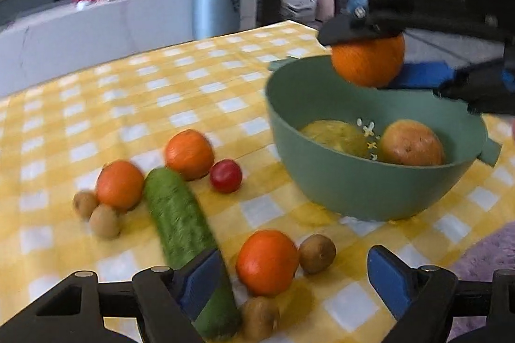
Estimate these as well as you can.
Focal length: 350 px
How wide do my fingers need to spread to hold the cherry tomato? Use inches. 1
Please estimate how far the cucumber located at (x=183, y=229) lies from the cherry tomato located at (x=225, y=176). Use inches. 3
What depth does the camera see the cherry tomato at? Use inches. 11
